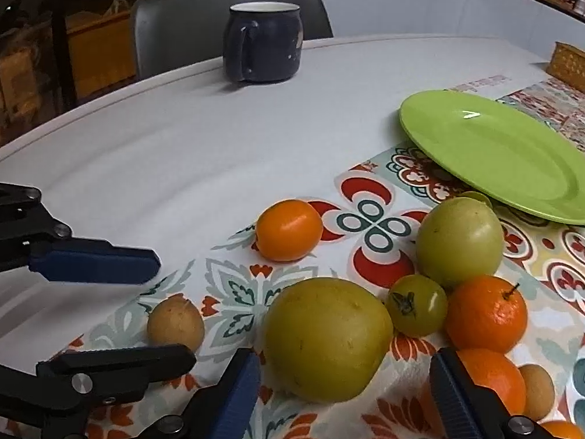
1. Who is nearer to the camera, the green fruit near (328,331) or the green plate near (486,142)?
Should be the green fruit.
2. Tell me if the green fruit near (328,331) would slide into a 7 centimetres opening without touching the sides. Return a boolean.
True
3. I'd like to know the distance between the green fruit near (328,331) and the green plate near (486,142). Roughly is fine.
Around 11 inches.
